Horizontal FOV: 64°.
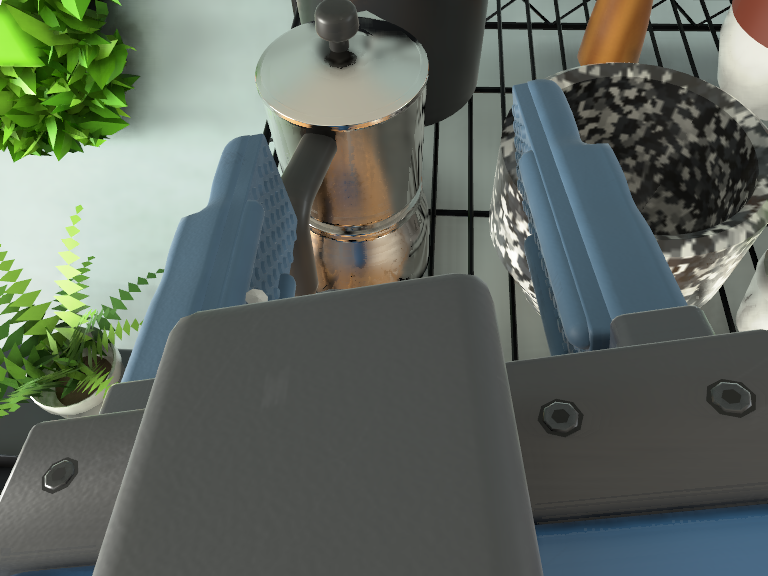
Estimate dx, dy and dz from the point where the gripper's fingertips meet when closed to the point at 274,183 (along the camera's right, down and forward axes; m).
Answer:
(-0.029, 0.007, -0.005)

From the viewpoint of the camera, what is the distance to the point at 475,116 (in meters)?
0.518

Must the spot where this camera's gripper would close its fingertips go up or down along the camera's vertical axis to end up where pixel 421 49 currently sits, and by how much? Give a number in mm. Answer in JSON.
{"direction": "up", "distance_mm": 63}

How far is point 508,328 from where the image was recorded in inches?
15.89

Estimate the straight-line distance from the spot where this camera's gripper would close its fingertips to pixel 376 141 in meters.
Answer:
0.085

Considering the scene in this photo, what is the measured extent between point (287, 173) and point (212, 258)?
0.106 meters

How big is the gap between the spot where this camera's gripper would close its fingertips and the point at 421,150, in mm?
118

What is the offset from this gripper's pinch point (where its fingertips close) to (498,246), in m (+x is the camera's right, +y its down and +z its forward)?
(0.050, 0.014, 0.129)

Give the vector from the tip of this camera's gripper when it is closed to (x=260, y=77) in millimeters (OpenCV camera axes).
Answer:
(-51, -49, 85)

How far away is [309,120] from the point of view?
226mm

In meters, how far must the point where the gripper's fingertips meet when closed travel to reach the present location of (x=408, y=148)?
0.100

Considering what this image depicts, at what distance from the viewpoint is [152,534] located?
0.145 feet

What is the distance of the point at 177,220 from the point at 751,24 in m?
0.694

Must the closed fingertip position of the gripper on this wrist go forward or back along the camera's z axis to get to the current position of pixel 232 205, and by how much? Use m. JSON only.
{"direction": "back", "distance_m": 0.025}

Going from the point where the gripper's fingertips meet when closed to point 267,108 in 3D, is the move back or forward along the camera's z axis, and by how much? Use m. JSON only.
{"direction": "forward", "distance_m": 0.084}

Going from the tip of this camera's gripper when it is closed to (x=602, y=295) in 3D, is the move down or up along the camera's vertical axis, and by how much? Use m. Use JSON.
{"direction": "down", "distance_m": 0.034}

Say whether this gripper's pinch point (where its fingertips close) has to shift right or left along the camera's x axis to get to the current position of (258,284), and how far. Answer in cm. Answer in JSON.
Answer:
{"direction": "left", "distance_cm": 2.9}

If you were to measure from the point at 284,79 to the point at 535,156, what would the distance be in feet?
0.469

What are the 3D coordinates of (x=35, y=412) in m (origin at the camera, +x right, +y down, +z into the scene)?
(-0.476, 0.170, 0.845)

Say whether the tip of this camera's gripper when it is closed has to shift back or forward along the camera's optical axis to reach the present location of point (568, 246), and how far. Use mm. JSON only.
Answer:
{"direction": "back", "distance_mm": 54}
